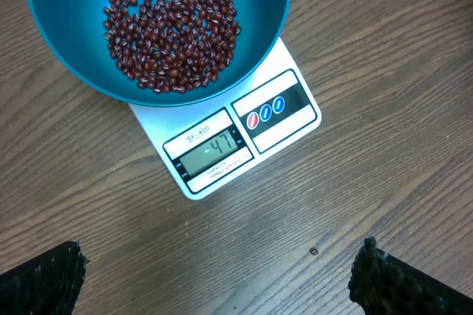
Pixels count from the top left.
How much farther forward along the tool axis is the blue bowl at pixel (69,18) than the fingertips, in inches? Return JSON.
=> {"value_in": 6.3}
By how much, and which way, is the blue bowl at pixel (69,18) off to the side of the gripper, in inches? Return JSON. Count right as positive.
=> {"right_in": -4.4}
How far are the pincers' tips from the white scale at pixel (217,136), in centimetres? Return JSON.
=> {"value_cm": 17.7}
